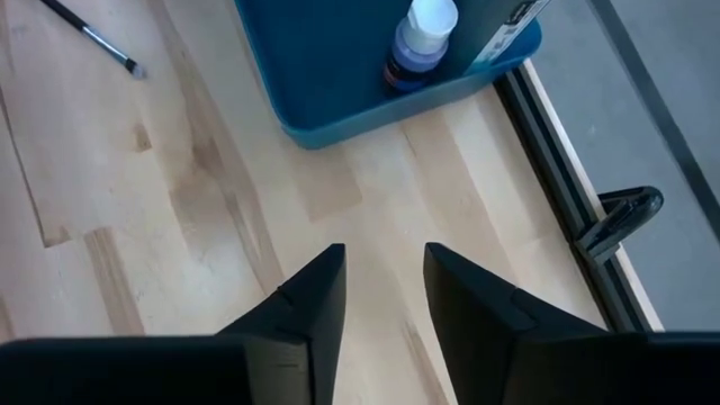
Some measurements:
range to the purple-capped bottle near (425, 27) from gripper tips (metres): 0.144
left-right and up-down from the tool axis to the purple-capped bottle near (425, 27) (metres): 0.026 right, 0.073 up
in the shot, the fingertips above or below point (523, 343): above
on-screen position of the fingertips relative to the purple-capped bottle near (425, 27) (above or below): below
